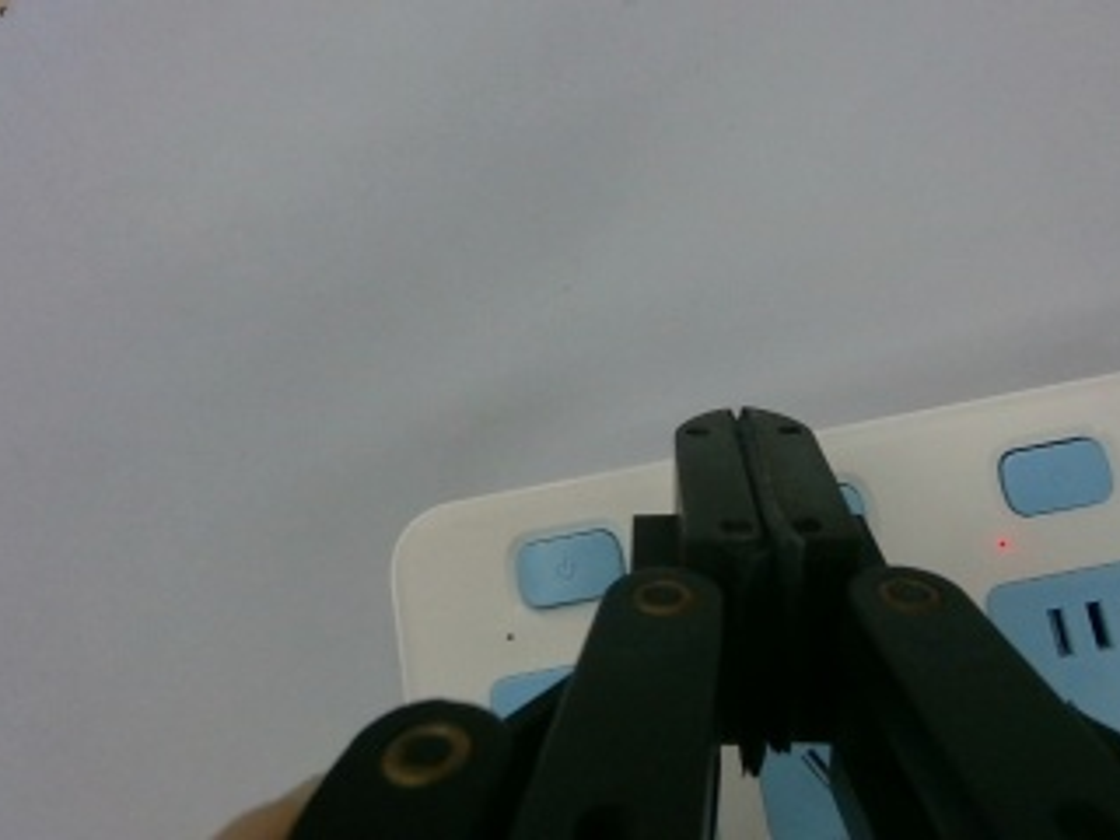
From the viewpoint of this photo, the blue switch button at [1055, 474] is 12.7cm away.
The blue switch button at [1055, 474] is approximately 1.0cm in width.
